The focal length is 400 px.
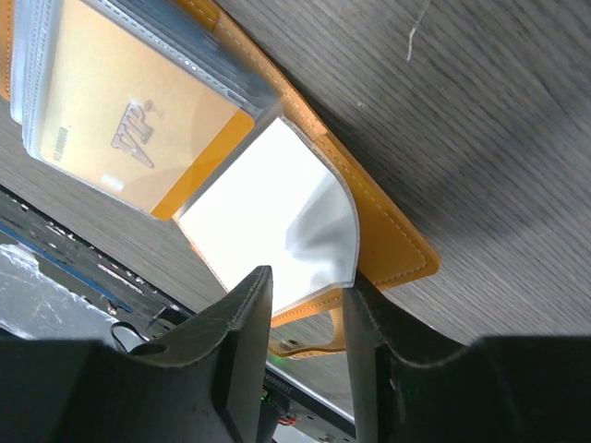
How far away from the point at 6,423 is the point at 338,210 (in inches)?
4.13

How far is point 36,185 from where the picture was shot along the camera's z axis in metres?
0.237

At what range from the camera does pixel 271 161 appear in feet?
0.412

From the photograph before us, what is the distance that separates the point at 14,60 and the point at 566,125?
0.510ft

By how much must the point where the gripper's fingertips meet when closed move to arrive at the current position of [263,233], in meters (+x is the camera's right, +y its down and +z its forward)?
(-0.015, -0.015, 0.001)

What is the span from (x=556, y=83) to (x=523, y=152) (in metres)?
0.020

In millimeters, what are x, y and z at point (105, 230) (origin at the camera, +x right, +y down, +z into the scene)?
(-114, 5, 244)

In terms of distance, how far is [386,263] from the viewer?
0.450ft

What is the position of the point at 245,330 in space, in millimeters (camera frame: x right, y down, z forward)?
(-11, 24, 88)

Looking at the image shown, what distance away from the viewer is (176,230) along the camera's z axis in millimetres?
209

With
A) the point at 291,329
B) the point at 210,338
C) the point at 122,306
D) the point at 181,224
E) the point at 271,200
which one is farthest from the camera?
the point at 122,306

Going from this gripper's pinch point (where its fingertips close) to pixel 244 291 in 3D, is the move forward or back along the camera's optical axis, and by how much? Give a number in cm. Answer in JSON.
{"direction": "back", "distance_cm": 3.6}

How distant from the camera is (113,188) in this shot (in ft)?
0.533

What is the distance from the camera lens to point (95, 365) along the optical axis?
35 mm

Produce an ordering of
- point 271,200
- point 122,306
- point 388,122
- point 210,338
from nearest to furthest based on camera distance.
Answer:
point 210,338
point 388,122
point 271,200
point 122,306

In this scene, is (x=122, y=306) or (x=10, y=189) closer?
(x=10, y=189)

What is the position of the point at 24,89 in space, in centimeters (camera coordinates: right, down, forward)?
(-8.7, -4.2, 13.2)

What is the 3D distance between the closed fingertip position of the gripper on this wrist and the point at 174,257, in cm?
11.4

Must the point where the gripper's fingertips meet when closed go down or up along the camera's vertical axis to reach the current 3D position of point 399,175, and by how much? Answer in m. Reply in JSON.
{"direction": "up", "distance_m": 0.034}

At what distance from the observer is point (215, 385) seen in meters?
0.062

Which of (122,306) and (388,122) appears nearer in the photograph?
(388,122)

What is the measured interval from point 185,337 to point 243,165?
0.213 ft

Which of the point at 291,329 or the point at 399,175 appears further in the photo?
the point at 291,329

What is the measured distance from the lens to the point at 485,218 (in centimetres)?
12.3

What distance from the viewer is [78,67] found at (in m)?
0.114

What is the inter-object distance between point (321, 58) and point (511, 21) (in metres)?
0.046

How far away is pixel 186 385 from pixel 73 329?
1.611 feet
